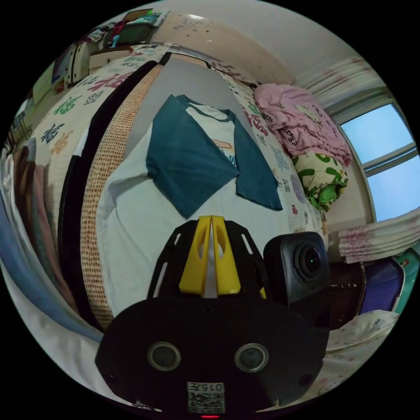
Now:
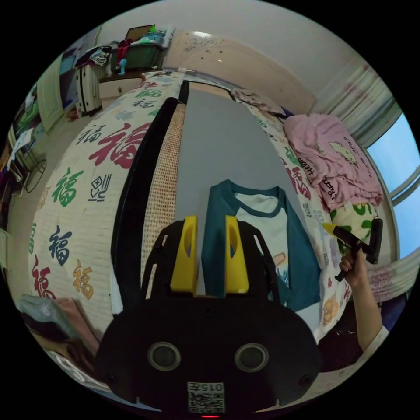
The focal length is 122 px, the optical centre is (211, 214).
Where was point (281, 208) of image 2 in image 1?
[230, 121]
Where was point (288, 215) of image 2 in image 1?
[236, 126]
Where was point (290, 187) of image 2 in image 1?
[245, 120]
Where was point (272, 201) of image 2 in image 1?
[222, 115]
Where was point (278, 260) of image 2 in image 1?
[223, 145]
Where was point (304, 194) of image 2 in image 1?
[260, 129]
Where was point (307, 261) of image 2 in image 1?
[259, 164]
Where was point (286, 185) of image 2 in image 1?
[240, 117]
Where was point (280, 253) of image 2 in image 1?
[225, 142]
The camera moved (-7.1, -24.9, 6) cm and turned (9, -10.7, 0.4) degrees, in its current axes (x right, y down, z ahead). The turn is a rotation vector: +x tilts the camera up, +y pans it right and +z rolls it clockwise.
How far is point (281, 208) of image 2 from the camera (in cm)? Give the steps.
Match in image 1: (230, 121)
Lens distortion: too large to triangulate
Estimated depth ≈ 31.8 cm
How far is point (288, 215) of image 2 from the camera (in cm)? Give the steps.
Match in image 1: (236, 126)
Lens distortion: too large to triangulate
Estimated depth ≈ 31.4 cm
